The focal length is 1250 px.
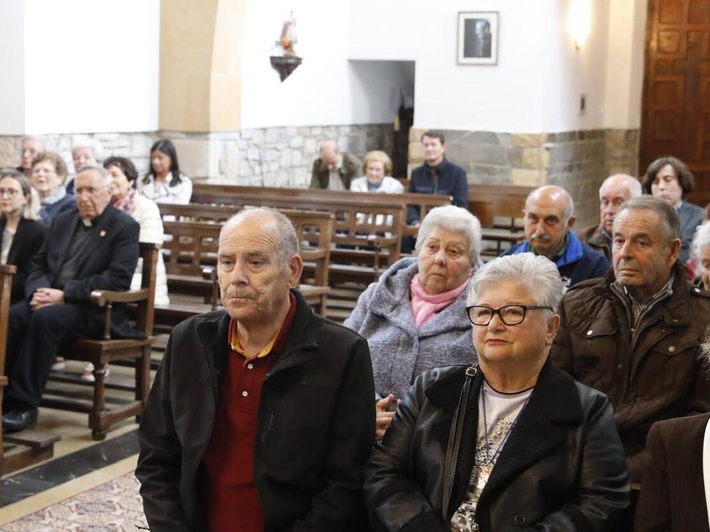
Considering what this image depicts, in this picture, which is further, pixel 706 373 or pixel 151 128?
pixel 151 128

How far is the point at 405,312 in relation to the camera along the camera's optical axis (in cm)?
342

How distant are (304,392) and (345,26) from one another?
10.7 meters

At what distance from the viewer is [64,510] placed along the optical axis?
429cm

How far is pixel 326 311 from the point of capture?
23.9 feet

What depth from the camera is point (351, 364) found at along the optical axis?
2.53 metres

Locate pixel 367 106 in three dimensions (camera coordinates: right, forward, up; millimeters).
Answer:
(125, 13373, 1701)

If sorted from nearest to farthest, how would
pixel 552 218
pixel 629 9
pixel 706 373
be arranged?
pixel 706 373 → pixel 552 218 → pixel 629 9

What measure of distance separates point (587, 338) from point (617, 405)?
20cm

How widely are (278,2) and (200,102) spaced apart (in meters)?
1.87

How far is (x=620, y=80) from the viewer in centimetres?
1444

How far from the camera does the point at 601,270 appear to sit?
14.1 ft

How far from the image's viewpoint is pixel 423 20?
12.5m

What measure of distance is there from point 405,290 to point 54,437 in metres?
2.08

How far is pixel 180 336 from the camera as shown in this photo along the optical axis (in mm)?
2566

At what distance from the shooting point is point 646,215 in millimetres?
3318

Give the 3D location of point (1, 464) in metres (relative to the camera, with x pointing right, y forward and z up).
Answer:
(-1.33, 4.64, -0.75)

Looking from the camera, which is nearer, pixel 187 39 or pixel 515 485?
pixel 515 485

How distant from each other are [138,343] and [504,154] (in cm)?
754

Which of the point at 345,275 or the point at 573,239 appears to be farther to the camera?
the point at 345,275

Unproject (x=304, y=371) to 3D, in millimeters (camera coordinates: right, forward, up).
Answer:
(-101, 2497, -210)

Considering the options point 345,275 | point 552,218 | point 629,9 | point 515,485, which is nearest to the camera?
point 515,485

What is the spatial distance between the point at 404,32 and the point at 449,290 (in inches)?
376
